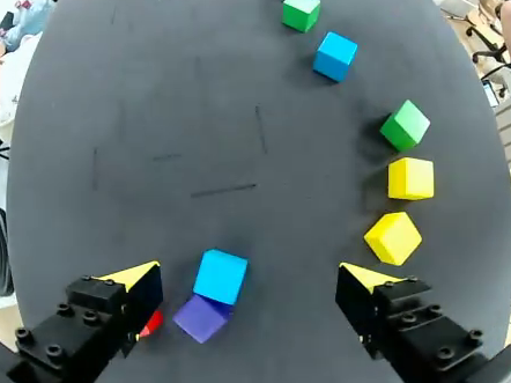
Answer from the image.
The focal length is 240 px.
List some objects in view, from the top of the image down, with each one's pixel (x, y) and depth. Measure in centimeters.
blue cube: [335, 53]; 18.2 cm
green cube: [407, 126]; 16.7 cm
yellow cube: [408, 178]; 15.9 cm
yellow cube: [394, 237]; 15.3 cm
blue cube: [220, 277]; 15.6 cm
purple cube: [199, 317]; 15.0 cm

